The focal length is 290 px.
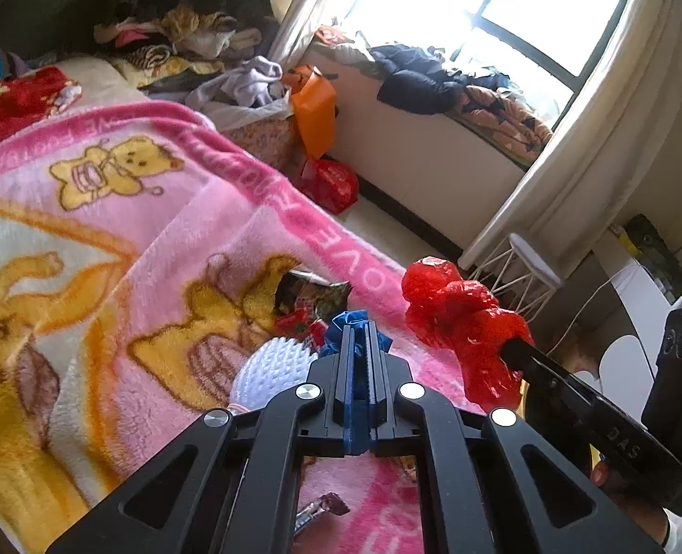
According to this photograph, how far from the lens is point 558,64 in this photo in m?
1.16

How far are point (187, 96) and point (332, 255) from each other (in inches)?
53.23

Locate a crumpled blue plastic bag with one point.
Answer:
[355, 319]

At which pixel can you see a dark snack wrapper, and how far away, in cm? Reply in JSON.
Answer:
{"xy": [313, 296], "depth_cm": 28.3}

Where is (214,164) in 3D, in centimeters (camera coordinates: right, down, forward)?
(-19.6, -17.0, 39.7)

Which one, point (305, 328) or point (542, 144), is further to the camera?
point (542, 144)

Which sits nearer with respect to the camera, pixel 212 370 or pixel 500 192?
pixel 212 370

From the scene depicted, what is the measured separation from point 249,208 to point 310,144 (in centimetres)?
117.4

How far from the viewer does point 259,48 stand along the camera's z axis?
1.25 m

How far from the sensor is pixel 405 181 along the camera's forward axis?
4.894 feet

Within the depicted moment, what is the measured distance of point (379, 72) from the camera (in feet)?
4.10

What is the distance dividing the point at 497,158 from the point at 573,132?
0.44 metres

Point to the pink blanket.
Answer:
(174, 210)

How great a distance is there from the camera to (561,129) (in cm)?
81.8

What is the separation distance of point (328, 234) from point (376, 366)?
0.30 metres

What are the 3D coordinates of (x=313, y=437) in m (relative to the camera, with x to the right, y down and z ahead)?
(-0.008, 0.042, 0.069)

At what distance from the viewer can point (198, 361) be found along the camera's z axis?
206 mm

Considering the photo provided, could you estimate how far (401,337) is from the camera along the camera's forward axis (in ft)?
1.07

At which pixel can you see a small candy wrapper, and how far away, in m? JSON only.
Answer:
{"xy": [323, 509], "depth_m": 0.152}

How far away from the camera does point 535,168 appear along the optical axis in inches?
36.84

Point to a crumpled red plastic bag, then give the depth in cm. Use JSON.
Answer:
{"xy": [453, 315], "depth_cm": 18.6}

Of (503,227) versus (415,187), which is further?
(415,187)
